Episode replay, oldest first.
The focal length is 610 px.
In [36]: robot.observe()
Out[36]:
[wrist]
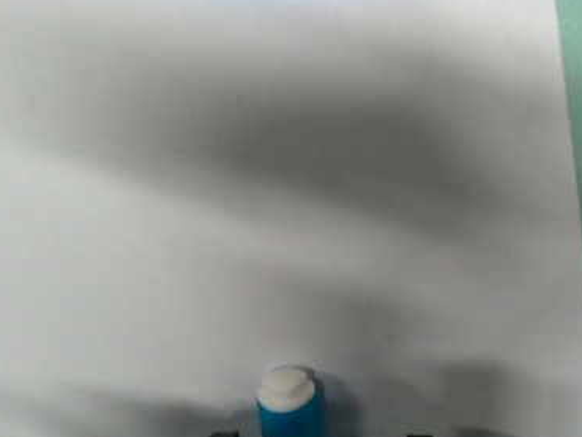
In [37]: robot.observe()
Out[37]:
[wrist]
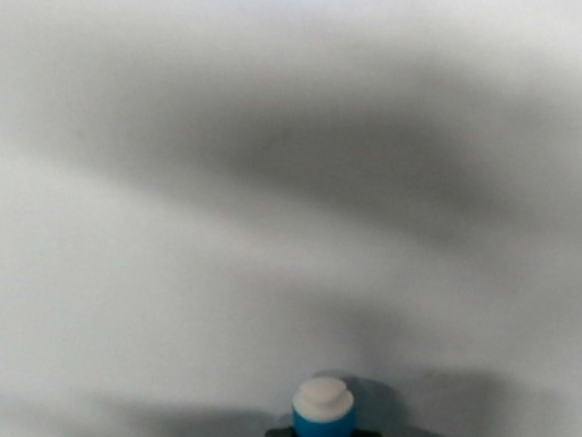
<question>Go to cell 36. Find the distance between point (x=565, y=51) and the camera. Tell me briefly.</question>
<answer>Close to 5.3 inches.</answer>
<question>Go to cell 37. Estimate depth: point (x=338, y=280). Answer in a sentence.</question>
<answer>I'd say 6.1 inches.</answer>
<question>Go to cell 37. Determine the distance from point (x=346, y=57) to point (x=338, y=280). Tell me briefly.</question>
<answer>2.1 inches</answer>
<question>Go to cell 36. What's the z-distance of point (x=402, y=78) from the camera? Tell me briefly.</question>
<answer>Approximately 5.6 inches.</answer>
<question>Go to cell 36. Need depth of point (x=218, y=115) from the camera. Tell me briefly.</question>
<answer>About 5.9 inches from the camera.</answer>
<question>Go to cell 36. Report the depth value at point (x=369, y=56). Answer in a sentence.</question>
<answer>It's roughly 5.6 inches from the lens.</answer>
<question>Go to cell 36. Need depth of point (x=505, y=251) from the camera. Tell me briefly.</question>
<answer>Approximately 5.8 inches.</answer>
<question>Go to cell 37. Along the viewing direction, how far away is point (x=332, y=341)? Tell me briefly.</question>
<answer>Approximately 6.3 inches.</answer>
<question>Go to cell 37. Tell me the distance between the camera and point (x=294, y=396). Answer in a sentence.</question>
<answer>The depth is 6.0 inches.</answer>
